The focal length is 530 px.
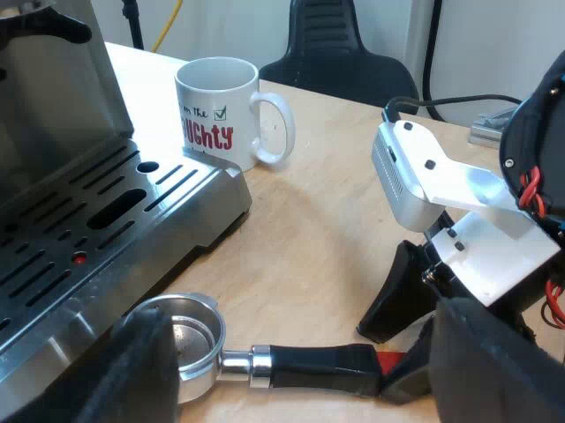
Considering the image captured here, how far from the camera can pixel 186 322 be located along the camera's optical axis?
13.25 inches

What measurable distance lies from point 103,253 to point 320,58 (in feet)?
2.98

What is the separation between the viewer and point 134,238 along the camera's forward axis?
1.264 ft

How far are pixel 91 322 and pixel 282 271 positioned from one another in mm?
156

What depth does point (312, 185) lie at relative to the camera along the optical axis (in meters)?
0.54

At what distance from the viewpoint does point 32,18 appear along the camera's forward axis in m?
0.32

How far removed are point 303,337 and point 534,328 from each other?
17.0 cm

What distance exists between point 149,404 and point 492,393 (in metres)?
0.06

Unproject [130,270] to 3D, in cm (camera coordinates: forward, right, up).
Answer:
(37.0, -11.0, -3.2)

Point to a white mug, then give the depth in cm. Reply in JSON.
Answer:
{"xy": [225, 109], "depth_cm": 50.2}

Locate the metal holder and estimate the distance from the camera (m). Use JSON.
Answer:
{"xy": [190, 338], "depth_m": 0.331}

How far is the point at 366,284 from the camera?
43.0cm

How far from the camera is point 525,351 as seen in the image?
91 mm

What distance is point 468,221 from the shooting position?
30.1 centimetres

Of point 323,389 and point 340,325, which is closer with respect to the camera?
point 323,389

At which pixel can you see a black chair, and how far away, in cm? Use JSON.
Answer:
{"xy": [331, 44], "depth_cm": 119.3}

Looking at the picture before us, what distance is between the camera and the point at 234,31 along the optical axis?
1.57 meters

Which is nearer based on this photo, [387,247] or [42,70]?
[42,70]

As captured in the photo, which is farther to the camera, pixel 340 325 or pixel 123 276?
pixel 340 325

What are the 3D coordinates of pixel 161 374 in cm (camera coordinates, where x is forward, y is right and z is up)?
(10.6, -2.5, -3.0)
